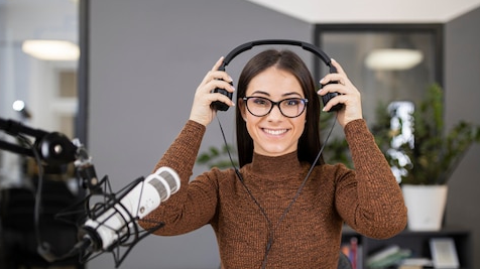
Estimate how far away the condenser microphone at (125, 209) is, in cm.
72.6
